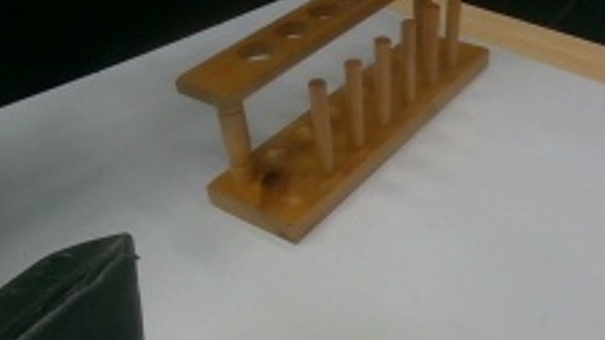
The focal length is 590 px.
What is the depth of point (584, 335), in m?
0.27
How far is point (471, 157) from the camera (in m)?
0.37
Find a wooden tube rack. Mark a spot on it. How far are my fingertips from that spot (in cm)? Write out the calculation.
Where the fingertips would meet: pixel (412, 257), depth ≈ 11.2 cm
Wooden tube rack: pixel (284, 182), depth ≈ 34.1 cm
Forward = object depth - fingertip depth = 34.1 - 11.2 = 22.9 cm
Right of the fingertips ≈ -5.6 cm
Down from the fingertips ≈ -3.0 cm
Distance = sqrt(forward^2 + right^2 + down^2) = sqrt(22.9^2 + (-5.6)^2 + (-3.0)^2) = 23.8 cm
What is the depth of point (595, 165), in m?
0.36
